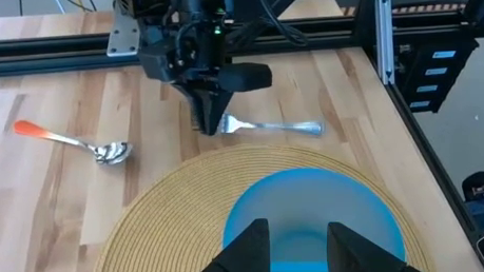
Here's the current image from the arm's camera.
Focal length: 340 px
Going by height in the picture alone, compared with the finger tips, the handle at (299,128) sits higher.
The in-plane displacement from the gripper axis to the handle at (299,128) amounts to 0.031 m right and 0.049 m down.
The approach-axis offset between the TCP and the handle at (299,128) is 0.396 m.
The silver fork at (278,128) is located 0.399 m from the end effector's fingertips.
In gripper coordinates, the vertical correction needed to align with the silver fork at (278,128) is 0.049 m down.
